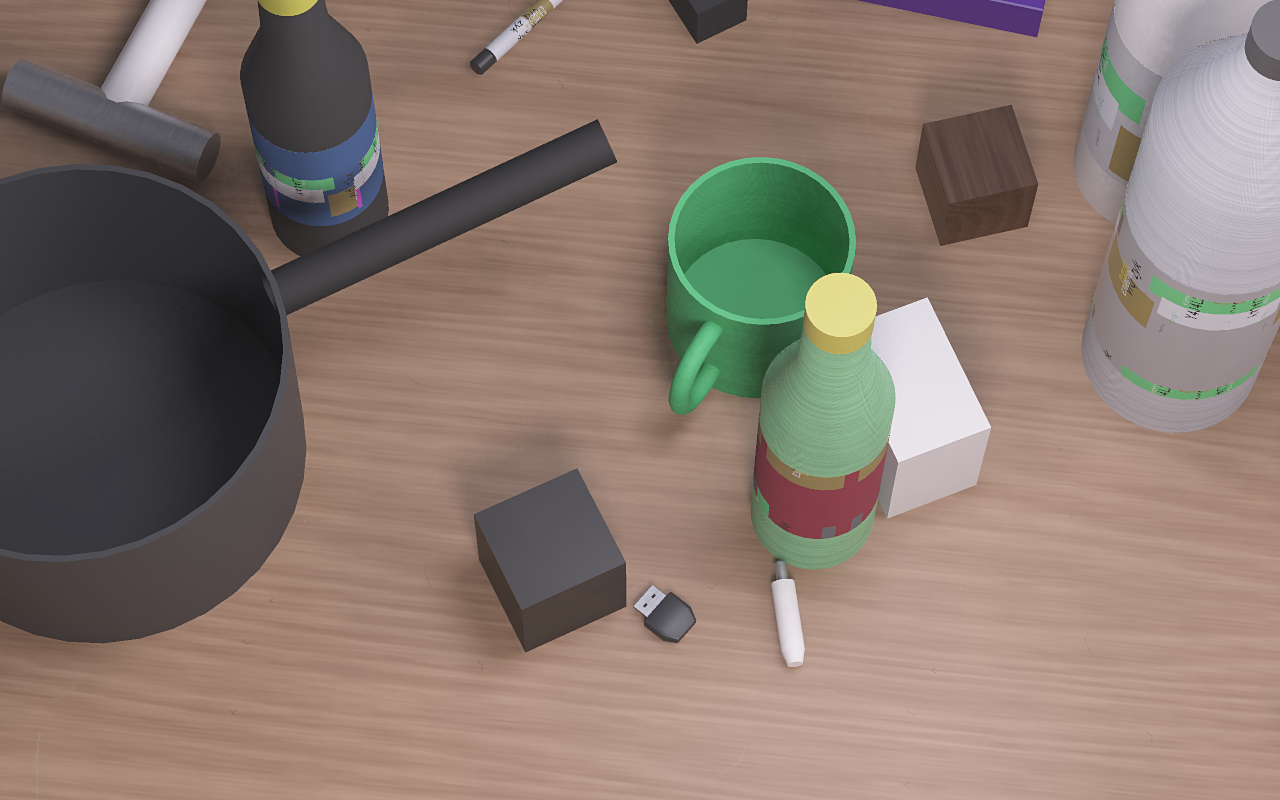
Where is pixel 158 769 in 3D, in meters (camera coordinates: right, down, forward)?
(-0.226, 0.173, 1.492)

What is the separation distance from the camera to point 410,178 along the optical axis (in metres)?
1.620

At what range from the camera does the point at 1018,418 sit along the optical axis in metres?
1.567

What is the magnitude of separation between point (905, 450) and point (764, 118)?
23.4 cm

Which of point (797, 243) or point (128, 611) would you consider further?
point (797, 243)

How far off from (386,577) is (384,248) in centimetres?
16.8

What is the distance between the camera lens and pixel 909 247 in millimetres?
1605

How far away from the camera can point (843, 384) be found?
1372 millimetres

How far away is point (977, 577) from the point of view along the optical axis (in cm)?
153.3

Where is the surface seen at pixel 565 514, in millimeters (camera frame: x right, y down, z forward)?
(-35, 53, 1482)

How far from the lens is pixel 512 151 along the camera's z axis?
162.7cm

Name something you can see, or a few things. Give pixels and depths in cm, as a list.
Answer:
- block (551,560): 147.3 cm
- plug (787,616): 151.2 cm

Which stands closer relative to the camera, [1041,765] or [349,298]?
[1041,765]

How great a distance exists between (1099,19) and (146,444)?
0.539m

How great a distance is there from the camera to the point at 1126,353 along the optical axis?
1.513 metres

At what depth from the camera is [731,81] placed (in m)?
1.644

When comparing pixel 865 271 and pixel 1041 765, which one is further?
pixel 865 271

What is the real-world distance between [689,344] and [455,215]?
12.9 centimetres
